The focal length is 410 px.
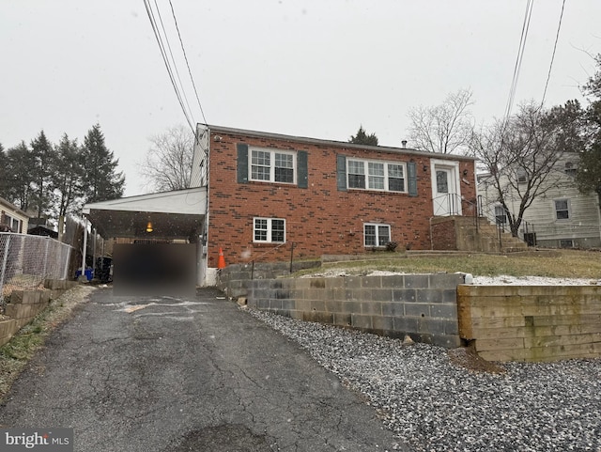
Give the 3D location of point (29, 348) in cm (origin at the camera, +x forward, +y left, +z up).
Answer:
(537, 352, -158)

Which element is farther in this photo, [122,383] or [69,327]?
[69,327]

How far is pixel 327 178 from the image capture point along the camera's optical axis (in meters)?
16.1

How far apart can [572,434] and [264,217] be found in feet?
39.9

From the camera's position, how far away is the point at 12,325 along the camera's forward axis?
5.42m

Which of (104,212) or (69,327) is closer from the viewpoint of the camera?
(69,327)

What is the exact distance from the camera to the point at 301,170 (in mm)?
15742

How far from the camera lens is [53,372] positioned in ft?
15.9

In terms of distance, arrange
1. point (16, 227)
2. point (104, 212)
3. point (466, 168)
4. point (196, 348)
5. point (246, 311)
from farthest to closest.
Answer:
point (16, 227) → point (466, 168) → point (104, 212) → point (246, 311) → point (196, 348)

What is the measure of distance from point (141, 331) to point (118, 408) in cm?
284

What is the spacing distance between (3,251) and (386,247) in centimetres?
1287

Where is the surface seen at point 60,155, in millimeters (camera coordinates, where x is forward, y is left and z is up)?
(40094, 23243, 6823)

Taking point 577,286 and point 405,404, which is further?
point 577,286

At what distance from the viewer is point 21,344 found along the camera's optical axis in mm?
5359

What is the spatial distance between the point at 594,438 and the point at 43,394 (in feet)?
17.2

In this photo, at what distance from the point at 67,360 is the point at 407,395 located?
4.21 meters

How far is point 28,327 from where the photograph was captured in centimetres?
606

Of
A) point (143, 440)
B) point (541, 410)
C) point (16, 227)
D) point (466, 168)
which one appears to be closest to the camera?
point (143, 440)

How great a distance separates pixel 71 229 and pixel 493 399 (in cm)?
1377

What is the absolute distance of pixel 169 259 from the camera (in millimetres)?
10445

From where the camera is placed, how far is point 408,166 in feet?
57.1

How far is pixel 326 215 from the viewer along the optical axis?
626 inches

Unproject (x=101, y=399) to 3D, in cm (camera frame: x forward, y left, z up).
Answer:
(425, 204, -178)
